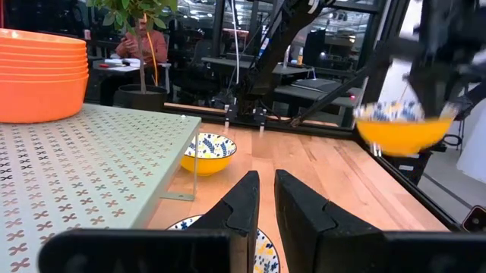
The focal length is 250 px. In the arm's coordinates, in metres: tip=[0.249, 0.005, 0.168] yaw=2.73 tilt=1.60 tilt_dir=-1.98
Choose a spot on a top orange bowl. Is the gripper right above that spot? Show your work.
Top orange bowl: pixel (31, 41)
Going straight down, the gripper lands at: (251, 268)
Error right in the picture ≈ -0.227 m
Error up in the picture ≈ 0.155 m
Picture right, in the arm's axes = (cos(yaw), sin(yaw)) = (cos(2.73), sin(2.73)) = (-0.916, 0.400)
Picture up, in the arm's axes = (-sin(yaw), cos(yaw)) = (-0.400, -0.916)
Move = error right · picture right + error up · picture up = -0.227 · (-0.916, 0.400) + 0.155 · (-0.400, -0.916) = (0.146, -0.233) m
Target = tip + move = (0.249, 0.005) + (0.146, -0.233) = (0.395, -0.228) m
Distance to move = √(0.146² + (-0.233)²) = 0.275 m
Lined up (within 0.02 m)? 0.275 ≥ 0.02, so no
